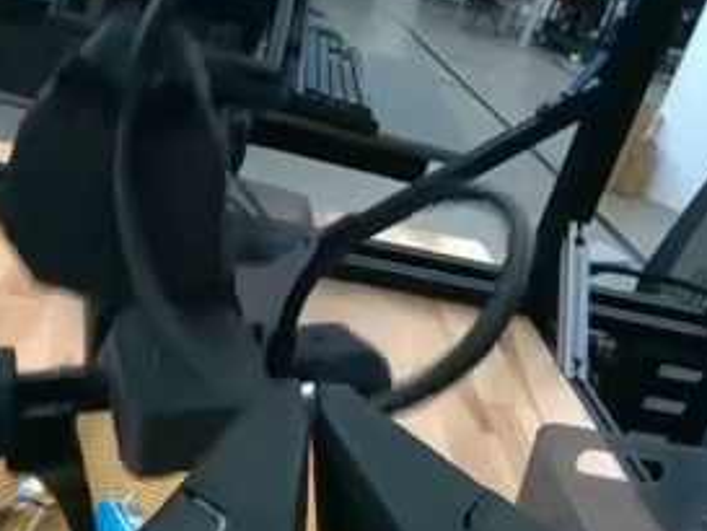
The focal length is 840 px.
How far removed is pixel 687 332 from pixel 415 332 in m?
0.356

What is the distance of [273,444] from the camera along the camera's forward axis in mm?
84

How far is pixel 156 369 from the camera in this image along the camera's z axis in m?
0.226

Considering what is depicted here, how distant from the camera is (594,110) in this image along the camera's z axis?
776mm

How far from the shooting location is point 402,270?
0.727 metres

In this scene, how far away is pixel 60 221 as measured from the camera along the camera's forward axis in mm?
207

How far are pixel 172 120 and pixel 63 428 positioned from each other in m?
0.127

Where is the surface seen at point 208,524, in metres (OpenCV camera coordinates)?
(-0.012, 0.021, 0.067)

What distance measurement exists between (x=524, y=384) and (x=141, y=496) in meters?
0.322

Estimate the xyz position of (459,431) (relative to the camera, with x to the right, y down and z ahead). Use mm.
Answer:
(66, 106, 551)

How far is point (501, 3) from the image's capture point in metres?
4.393

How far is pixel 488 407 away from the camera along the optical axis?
1.908 feet

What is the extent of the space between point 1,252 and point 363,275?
0.980 feet

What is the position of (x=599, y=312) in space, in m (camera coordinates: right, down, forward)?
(0.231, 0.045, 0.843)

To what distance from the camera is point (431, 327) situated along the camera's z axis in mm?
679

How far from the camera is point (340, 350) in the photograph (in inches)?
12.17
